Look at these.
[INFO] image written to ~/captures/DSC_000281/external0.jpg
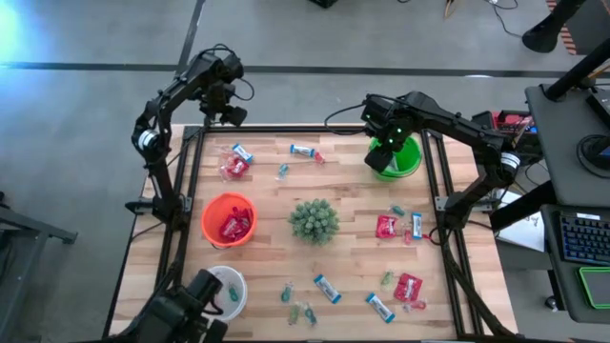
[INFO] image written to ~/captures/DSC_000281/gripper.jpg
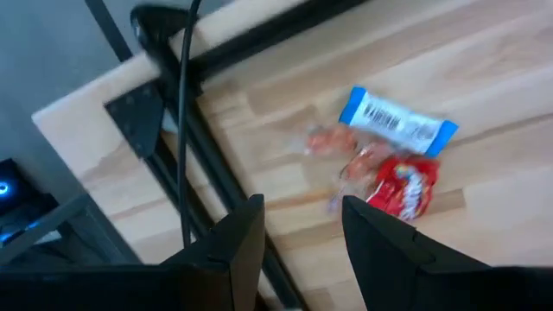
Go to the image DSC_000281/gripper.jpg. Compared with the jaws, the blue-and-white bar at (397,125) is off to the right.
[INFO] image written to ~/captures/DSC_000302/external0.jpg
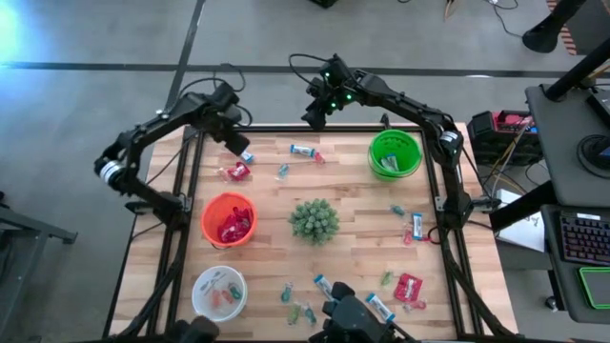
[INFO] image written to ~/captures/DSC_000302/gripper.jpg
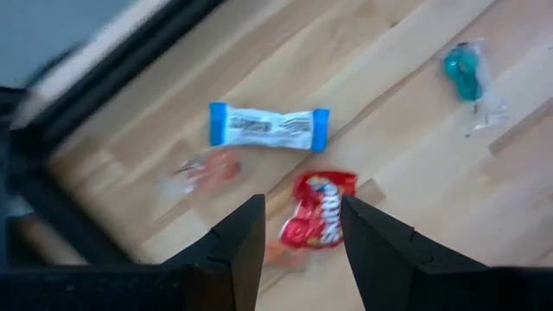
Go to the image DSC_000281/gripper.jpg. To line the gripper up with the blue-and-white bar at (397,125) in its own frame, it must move 0.002 m up.
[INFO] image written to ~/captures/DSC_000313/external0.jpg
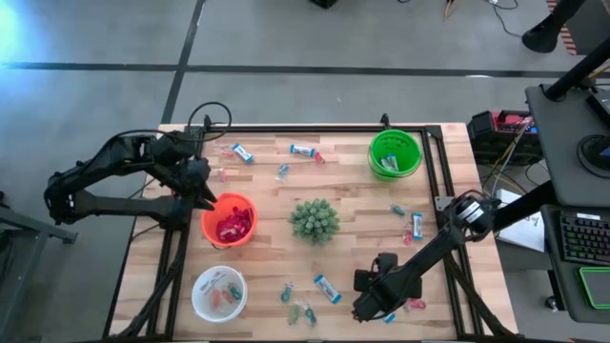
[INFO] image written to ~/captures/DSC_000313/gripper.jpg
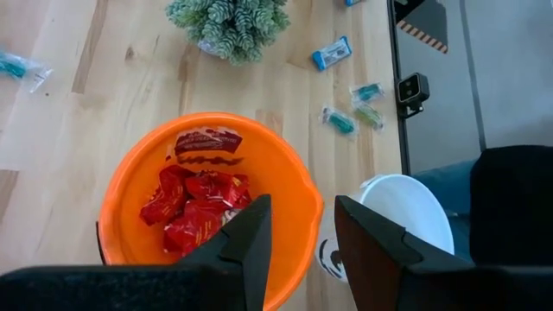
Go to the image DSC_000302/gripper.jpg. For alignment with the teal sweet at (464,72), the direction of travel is right.
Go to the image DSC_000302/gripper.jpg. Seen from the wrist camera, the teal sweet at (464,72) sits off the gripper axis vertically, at 0.044 m up.
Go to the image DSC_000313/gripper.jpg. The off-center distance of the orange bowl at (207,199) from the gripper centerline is 0.080 m left.
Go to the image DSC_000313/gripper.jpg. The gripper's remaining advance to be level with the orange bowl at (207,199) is 0.148 m.
